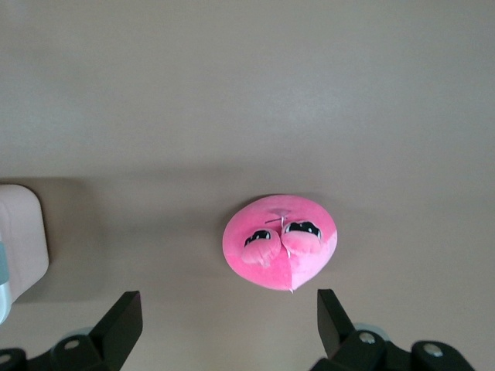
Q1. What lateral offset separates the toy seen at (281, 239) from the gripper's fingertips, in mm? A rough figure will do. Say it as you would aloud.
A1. fifty-six millimetres right

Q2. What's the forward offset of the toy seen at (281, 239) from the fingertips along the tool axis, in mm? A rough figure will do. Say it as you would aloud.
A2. two hundred thirty-seven millimetres

